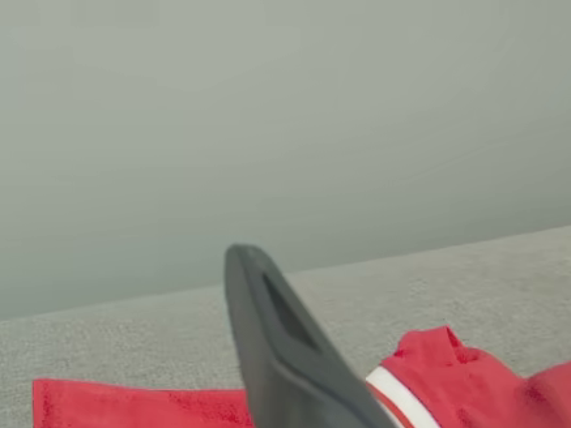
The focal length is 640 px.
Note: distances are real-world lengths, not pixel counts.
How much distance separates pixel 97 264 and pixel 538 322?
0.38 m

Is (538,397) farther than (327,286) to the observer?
No

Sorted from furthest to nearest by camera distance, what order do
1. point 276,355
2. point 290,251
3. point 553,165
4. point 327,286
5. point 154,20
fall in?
point 553,165, point 290,251, point 154,20, point 327,286, point 276,355

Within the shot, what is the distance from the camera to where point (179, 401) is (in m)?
0.30

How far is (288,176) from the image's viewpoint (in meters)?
0.65

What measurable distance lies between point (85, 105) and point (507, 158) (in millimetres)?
428

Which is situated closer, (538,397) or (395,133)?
(538,397)

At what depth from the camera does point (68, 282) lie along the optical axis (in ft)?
2.02

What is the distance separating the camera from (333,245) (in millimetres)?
706

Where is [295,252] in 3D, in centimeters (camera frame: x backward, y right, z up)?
(-69.3, 0.9, -4.0)

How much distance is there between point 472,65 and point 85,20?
0.36m

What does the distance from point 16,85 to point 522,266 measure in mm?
399

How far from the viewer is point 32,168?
54.5 cm

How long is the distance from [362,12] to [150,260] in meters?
0.29

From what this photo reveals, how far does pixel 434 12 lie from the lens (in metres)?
0.62

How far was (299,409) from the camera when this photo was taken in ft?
0.27

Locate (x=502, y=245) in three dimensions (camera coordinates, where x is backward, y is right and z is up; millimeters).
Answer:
(-529, 149, -23)

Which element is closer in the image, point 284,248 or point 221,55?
point 221,55

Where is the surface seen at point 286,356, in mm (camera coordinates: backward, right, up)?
(-86, 0, -18)

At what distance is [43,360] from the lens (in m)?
0.34

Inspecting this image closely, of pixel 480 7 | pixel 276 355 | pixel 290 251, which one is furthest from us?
pixel 290 251

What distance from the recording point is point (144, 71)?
54.2 cm

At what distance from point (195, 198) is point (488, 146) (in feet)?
0.96
